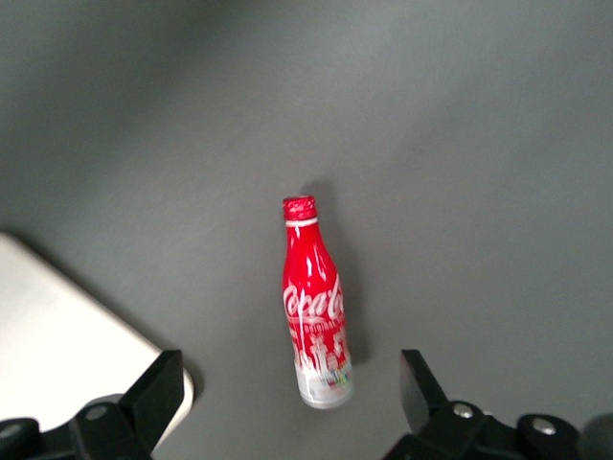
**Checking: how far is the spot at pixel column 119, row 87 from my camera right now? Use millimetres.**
313 mm

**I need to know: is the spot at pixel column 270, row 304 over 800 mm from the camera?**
No

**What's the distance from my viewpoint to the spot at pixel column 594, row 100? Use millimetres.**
307 mm

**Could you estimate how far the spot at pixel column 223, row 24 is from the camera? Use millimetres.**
301 mm

